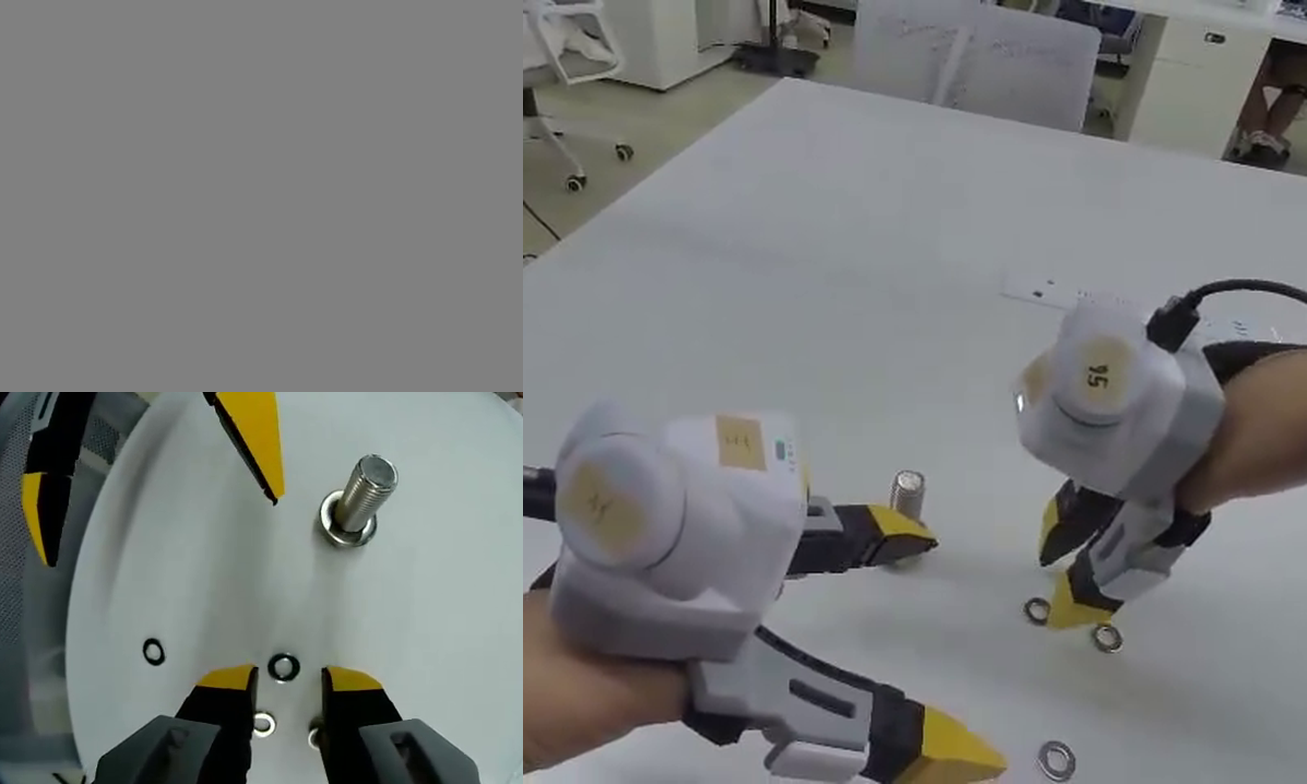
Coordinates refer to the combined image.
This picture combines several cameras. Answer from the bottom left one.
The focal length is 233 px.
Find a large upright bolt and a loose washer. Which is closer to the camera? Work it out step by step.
Large upright bolt: pixel (361, 496), depth ≈ 9.3 cm
Loose washer: pixel (283, 666), depth ≈ 13.2 cm
Compare the depths: 9.3 < 13.2
Closer: large upright bolt
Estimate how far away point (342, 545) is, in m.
0.134
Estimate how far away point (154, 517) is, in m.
0.154
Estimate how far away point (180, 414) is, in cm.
17.6
